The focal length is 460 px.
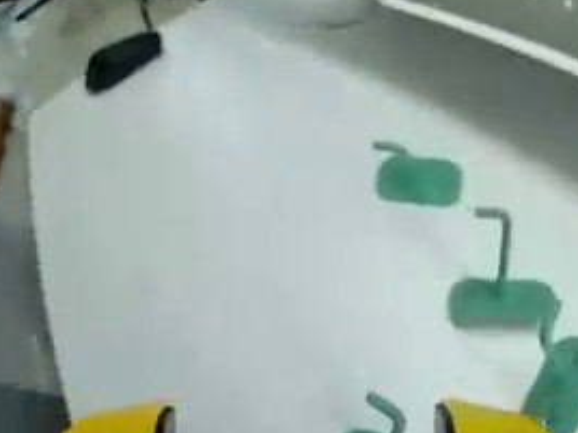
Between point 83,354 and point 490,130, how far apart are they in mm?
263

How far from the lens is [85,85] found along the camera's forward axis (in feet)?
1.628

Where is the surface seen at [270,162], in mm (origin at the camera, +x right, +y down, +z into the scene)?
(-11, -34, 284)

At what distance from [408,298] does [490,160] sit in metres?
0.092

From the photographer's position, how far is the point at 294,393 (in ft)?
0.594

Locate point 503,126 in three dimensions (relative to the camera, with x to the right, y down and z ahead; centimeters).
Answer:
(12.3, -5.1, 23.9)

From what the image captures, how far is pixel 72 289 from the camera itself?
26.6 cm

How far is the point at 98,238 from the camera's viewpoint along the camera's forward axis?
0.292 metres

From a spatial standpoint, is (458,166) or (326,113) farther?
(326,113)

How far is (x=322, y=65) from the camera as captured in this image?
1.117ft

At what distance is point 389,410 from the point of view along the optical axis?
0.159 m

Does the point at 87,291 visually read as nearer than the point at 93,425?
No

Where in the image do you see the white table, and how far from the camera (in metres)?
[210,244], 0.254 metres

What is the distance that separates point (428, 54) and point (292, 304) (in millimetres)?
210

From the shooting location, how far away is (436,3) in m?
0.320

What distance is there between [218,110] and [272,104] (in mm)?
46

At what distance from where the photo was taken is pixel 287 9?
43.8cm

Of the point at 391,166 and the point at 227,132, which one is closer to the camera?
the point at 391,166
